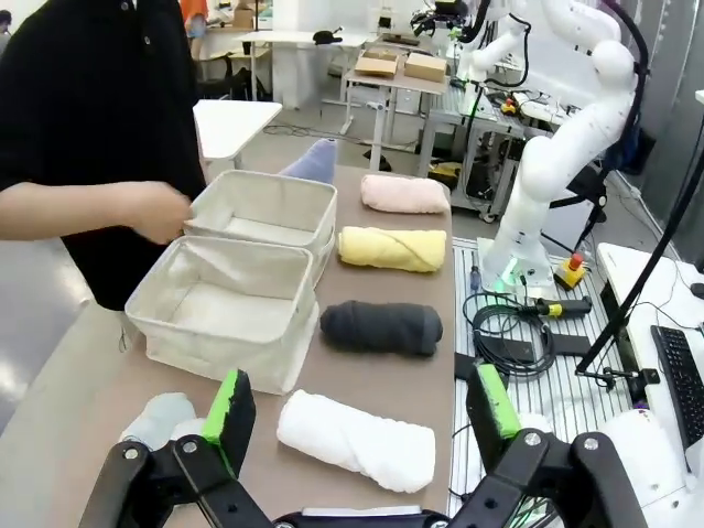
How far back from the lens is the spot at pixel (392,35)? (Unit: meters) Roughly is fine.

3.42 meters, roughly.

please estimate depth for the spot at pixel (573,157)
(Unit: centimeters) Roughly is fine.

About 81 centimeters from the camera.

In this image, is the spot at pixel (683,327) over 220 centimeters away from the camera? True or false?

False.

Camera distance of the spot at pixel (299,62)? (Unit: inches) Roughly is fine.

It's about 139 inches away.

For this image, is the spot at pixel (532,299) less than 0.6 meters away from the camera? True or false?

False.

